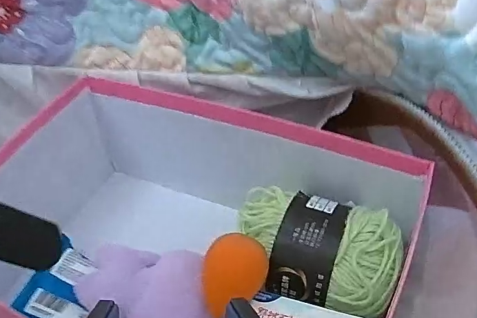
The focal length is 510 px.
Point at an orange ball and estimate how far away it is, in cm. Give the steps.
Position in the image: (235, 264)
Edges: (202, 290), (263, 248)
Span in the image = √((263 − 202)² + (290 − 248)²) = 74 px
Actual span ≈ 4.5 cm
Depth = focal length × actual span ÷ span in the image = 510 × 4.5 ÷ 74 = 31.0 cm
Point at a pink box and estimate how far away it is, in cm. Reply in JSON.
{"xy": [124, 164], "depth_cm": 47.3}
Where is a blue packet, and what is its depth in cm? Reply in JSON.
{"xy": [47, 298], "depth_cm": 36.4}
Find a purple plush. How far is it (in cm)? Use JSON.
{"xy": [158, 292], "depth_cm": 32.5}
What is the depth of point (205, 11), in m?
0.384
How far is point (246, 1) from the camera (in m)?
0.332
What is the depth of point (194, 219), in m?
0.434
